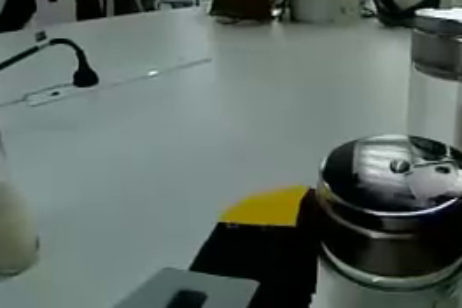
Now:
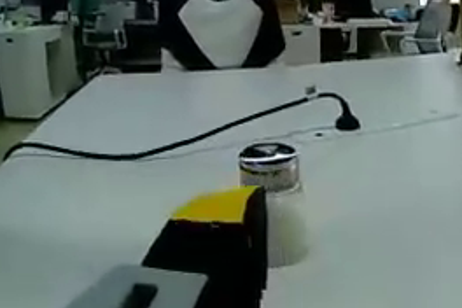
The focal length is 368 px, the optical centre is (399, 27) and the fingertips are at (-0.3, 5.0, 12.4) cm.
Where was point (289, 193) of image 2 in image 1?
out of view
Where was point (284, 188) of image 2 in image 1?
out of view
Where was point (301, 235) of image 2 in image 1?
[25, 225]
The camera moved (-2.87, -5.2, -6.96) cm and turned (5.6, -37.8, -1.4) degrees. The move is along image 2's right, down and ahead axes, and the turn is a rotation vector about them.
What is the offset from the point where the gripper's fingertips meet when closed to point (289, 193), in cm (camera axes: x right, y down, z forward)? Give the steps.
Match in image 1: out of view, so can't triangulate
Depth by eye ~ 23.1 cm
Right of the camera ~ -7.6 cm
Down from the camera ~ 11.6 cm
Offset = (right, down, depth) - fingertips = (-7.6, 11.6, 23.1) - (-0.3, 5.0, 12.4) = (-7.3, 6.6, 10.7) cm
Is that point where the fingertips would close? no
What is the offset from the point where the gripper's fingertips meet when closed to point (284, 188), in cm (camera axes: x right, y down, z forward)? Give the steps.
Match in image 1: out of view, so can't triangulate
Depth by eye ~ 22.8 cm
Right of the camera ~ -7.9 cm
Down from the camera ~ 11.1 cm
Offset = (right, down, depth) - fingertips = (-7.9, 11.1, 22.8) - (-0.3, 5.0, 12.4) = (-7.6, 6.1, 10.4) cm
Is that point where the fingertips would close? no
